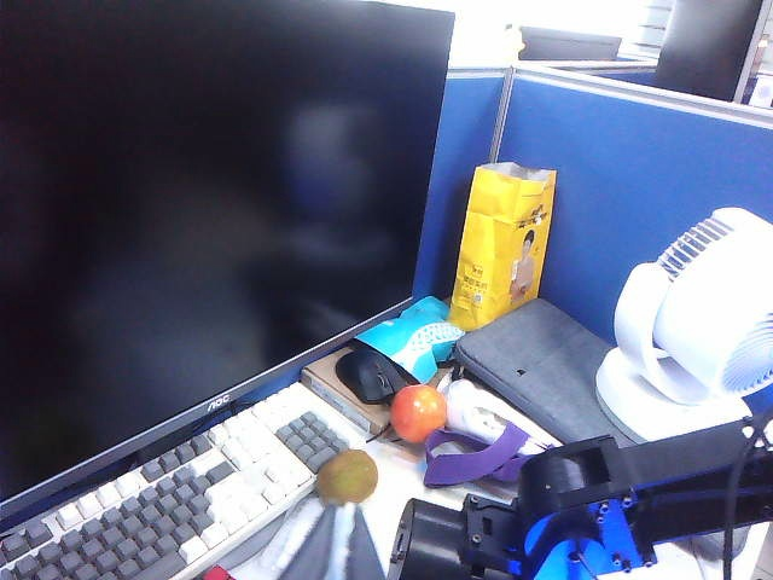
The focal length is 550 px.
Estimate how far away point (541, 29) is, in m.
1.25
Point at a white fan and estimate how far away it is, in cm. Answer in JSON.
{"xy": [693, 313], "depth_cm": 63.8}
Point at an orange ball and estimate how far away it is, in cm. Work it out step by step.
Pixel: (417, 405)
Endpoints: (419, 384), (419, 441)
Size in pixels = 441 - 384 = 57 px
True size ≈ 7.3 cm
Depth = focal length × true size / size in pixels = 550 × 7.3 / 57 = 70.4 cm
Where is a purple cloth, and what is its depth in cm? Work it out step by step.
Pixel: (498, 459)
Endpoints: (426, 458), (518, 451)
Size in pixels = √((518 - 426)² + (458 - 451)²) = 92 px
True size ≈ 11.1 cm
Depth = focal length × true size / size in pixels = 550 × 11.1 / 92 = 66.4 cm
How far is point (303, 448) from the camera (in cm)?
66.7
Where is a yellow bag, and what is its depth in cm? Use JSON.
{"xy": [511, 196], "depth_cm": 84.1}
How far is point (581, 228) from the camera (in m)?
0.92
